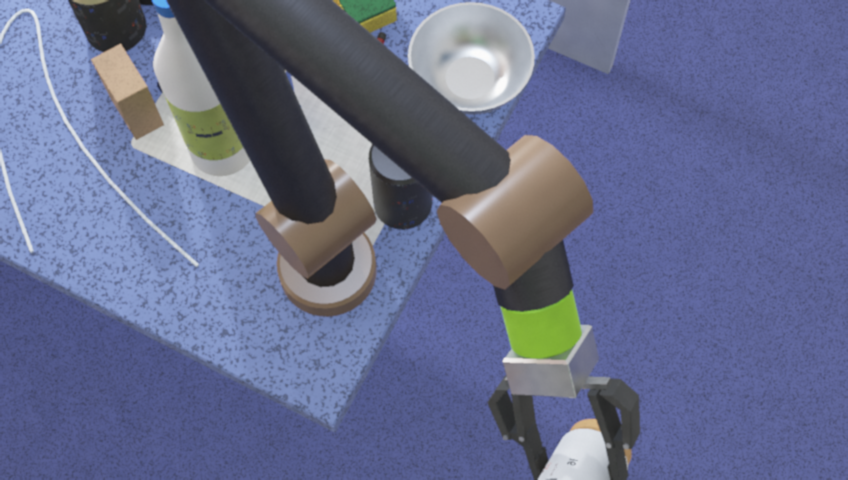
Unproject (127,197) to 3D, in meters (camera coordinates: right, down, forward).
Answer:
(-0.334, -0.048, 1.317)

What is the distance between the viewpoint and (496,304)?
1.912m

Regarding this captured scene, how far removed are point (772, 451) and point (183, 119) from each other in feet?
3.581

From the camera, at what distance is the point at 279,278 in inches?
49.06

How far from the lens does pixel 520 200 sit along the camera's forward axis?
0.850 metres

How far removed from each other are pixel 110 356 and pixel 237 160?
2.302 feet

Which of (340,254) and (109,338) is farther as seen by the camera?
(109,338)

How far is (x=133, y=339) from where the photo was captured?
1893 millimetres

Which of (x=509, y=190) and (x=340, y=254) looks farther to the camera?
(x=340, y=254)

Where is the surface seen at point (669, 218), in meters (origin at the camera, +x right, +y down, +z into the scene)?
(0.414, -0.036, 1.969)

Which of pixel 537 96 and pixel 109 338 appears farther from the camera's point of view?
pixel 537 96

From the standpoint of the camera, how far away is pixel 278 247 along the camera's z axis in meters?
1.158

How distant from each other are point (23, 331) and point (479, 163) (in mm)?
1269

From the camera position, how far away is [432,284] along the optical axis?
1926mm

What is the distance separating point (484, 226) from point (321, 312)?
44.1 centimetres

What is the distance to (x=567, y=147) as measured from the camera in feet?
6.638

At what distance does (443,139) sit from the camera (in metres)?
0.853
